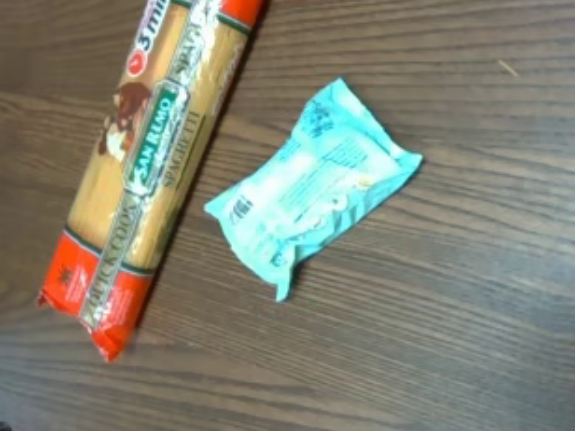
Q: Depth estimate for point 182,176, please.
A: Measured from the camera, point 182,176 is 42.1 centimeters away.
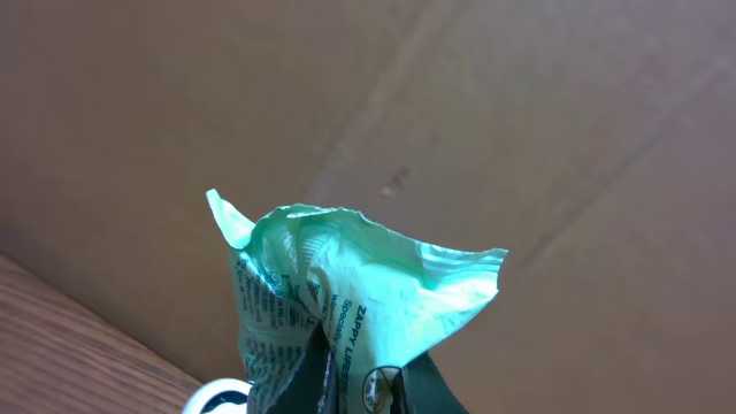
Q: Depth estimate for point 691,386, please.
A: Measured from the camera, point 691,386 is 25.7 centimeters away.
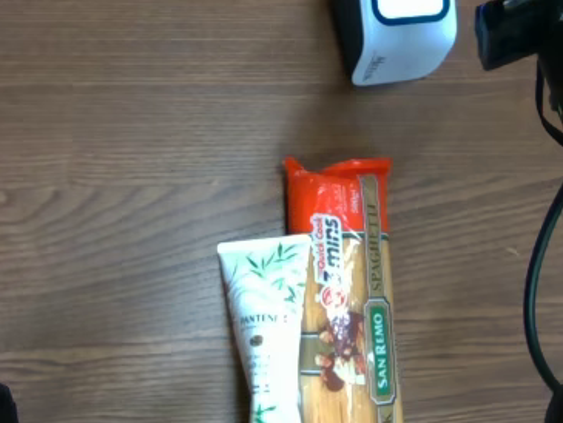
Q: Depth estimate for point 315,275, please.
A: Measured from the camera, point 315,275 is 38.5 centimeters away.
